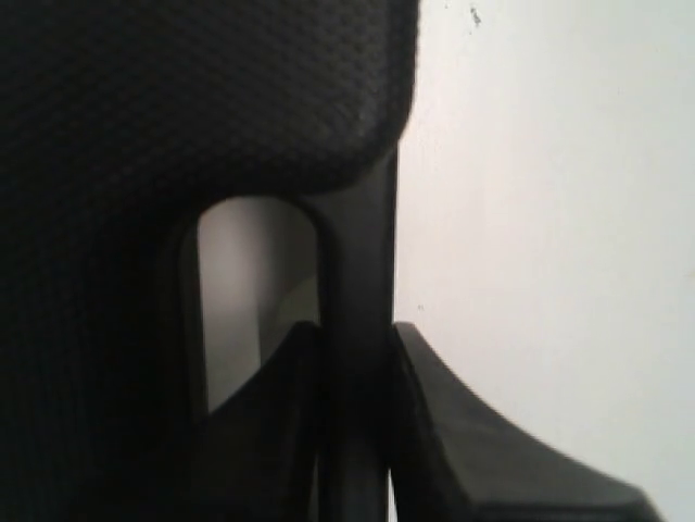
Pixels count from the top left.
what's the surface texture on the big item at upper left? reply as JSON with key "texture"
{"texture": "small raised bumps or dimples"}

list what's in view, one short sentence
A dark textured object with a handle-like strip and an opening, two dark gripper fingers, and a pale plain surface.

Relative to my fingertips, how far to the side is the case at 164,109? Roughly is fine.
Left: 28 mm

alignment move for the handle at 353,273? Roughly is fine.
Left: 0 mm / up: 33 mm

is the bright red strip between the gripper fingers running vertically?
The strip between the fingers does run vertically, but it's black or dark grey, not bright red.

